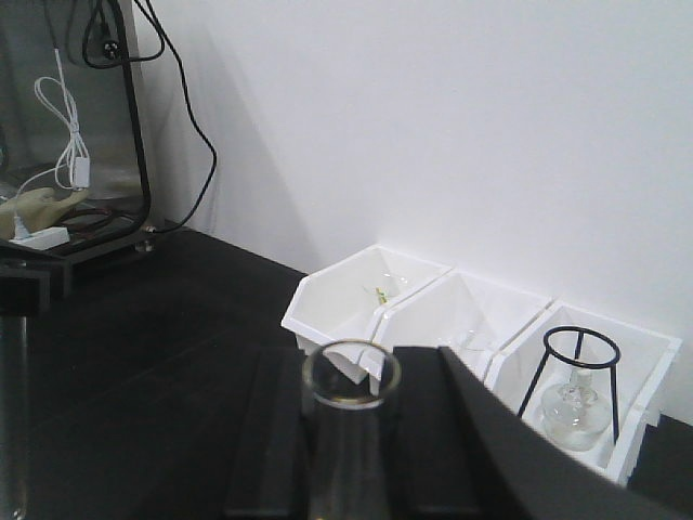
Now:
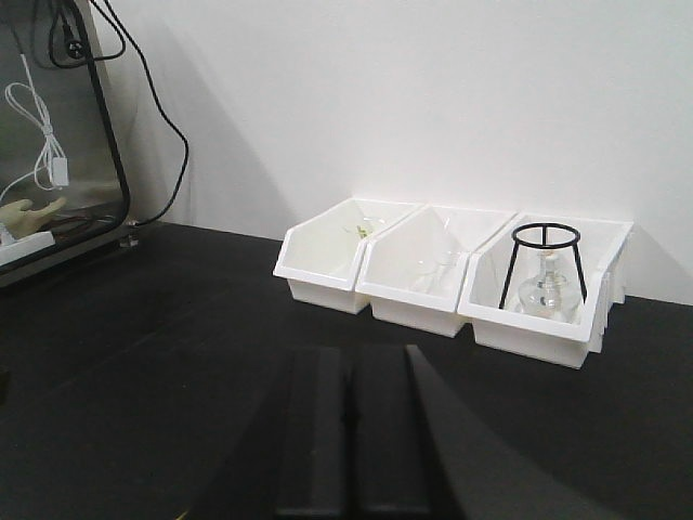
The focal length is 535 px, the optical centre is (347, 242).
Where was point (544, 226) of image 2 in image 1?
[580, 332]
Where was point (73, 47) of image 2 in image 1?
[108, 47]
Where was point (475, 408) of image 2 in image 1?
out of view
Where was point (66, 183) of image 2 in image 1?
[86, 184]
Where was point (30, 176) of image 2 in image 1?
[51, 172]
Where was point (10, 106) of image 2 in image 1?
[38, 100]
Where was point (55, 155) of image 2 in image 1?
[79, 154]
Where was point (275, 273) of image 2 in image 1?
[283, 324]
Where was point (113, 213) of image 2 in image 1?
[132, 214]
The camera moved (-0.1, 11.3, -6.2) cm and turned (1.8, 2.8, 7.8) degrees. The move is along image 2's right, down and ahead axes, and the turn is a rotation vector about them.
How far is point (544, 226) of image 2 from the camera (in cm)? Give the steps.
In image 1: (580, 332)
Lens distortion: small
With the camera's turn undone = (580, 332) rotated by (-1.8, -2.8, -7.8) degrees = (562, 317)
Shift in y = 317 − 226 = 91 px
Pixels from centre = 317 − 242 = 75 px
Depth = (focal length × move down − pixels from centre × move ahead) ÷ shift = (535 × 11.3 − 75 × (-6.2)) ÷ 91 = (6045.5 − (-465)) ÷ 91 = 6510.5 ÷ 91 = 71.5 cm
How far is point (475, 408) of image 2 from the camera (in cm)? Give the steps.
In image 1: out of view, so can't triangulate
Depth by eye ≈ 58.7 cm
